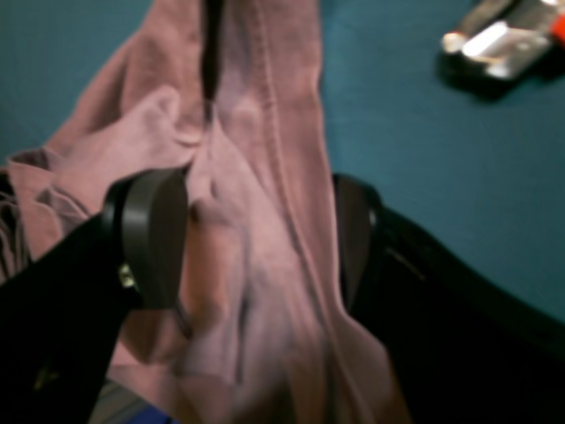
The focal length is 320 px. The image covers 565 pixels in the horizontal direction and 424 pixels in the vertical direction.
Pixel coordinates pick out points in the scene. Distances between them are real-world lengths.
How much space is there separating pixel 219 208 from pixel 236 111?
0.113 ft

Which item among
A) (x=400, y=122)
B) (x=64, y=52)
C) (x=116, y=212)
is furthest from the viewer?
(x=64, y=52)

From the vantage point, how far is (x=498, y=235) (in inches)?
3.48

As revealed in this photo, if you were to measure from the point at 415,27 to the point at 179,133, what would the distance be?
8.3 cm

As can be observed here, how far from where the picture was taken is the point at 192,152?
11.9cm

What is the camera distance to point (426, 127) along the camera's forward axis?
0.304ft

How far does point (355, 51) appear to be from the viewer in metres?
0.099

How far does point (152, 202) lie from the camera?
0.254 ft

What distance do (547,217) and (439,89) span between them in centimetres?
4.1

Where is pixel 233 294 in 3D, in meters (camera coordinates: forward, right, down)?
(0.113, -0.018, 0.029)

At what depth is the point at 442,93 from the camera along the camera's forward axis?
0.294 ft

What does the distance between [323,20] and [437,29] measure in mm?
34

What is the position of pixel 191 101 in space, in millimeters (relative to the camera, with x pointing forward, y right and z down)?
(117, -34, -41)

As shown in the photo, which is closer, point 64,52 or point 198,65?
point 198,65

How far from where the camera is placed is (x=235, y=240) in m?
0.111

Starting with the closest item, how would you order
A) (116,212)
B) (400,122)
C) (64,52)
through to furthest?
(116,212) < (400,122) < (64,52)

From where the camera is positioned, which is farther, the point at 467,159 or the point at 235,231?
the point at 235,231

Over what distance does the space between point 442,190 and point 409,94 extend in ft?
0.093

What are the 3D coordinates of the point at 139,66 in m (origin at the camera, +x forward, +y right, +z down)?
(0.128, -0.059, -0.060)

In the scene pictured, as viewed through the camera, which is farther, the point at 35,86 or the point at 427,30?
the point at 35,86

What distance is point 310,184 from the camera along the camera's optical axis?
0.099 meters

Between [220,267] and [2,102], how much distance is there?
11.62 inches

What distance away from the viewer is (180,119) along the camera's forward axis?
0.119m
